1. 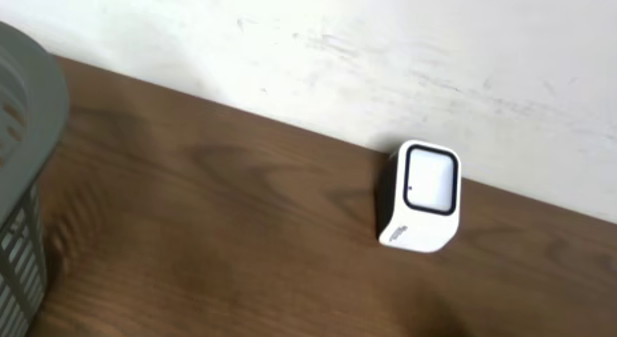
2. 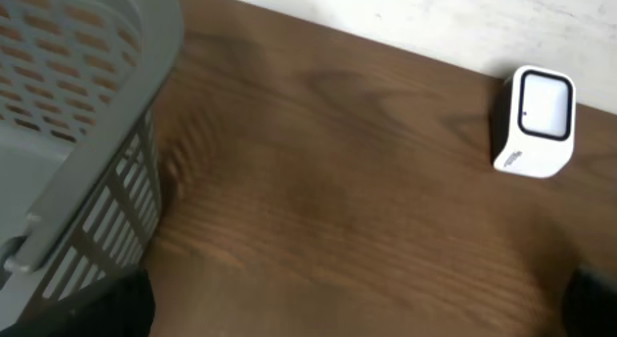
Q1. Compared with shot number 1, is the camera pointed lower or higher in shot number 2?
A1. lower

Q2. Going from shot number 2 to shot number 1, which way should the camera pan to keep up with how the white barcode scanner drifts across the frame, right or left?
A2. left

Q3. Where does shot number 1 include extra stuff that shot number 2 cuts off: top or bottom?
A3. top

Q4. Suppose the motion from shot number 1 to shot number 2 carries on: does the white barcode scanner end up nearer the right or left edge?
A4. right

